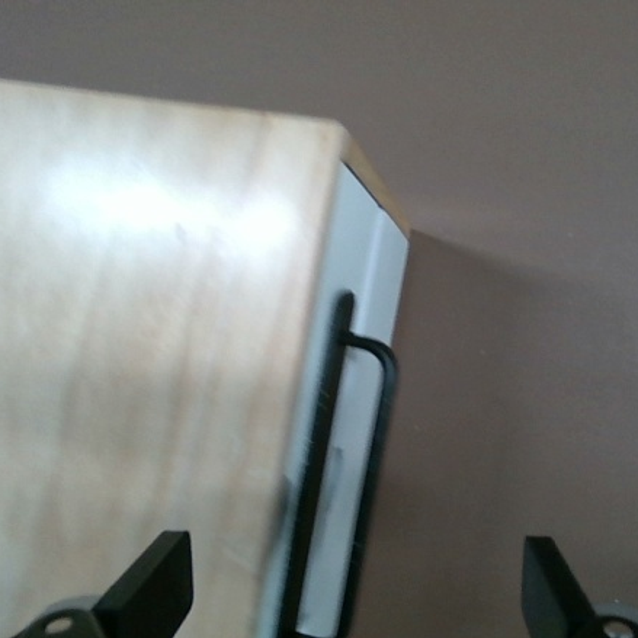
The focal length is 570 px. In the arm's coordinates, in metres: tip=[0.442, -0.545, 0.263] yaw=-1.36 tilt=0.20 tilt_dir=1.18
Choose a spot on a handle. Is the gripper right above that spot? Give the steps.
Handle: pixel (368, 480)
Spot straight below the gripper: (439, 443)
Error right in the image ≈ -0.021 m
Error up in the image ≈ 0.004 m
Image right, in the arm's axes = (cos(yaw), sin(yaw)) = (cos(-1.36), sin(-1.36)) = (0.209, -0.978)
Image up, in the arm's axes = (-sin(yaw), cos(yaw)) = (0.978, 0.209)
Move = error right × image right + error up × image up = -0.021 × (0.209, -0.978) + 0.004 × (0.978, 0.209) = (0.000, 0.021) m
Goal = tip + move = (0.442, -0.545) + (0.000, 0.021) = (0.442, -0.524) m
Distance to move = √(0.000² + 0.021²) = 0.021 m
Lined up (within 0.02 m)? 0.021 ≥ 0.02, so no
